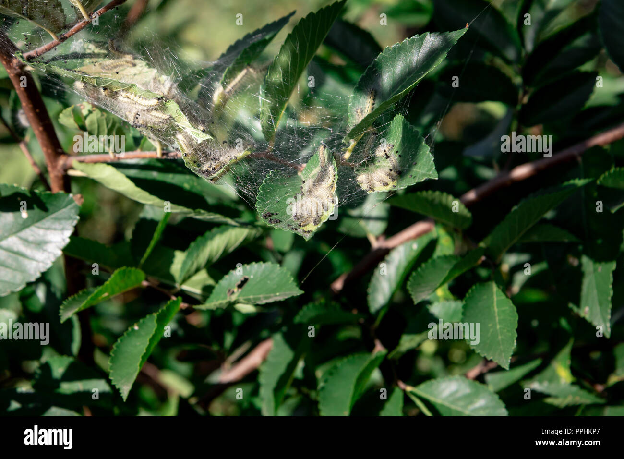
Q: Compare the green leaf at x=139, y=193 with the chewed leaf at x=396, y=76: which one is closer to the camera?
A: the chewed leaf
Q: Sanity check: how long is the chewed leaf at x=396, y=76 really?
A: approx. 0.058 metres
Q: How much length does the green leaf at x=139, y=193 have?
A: approx. 0.079 metres
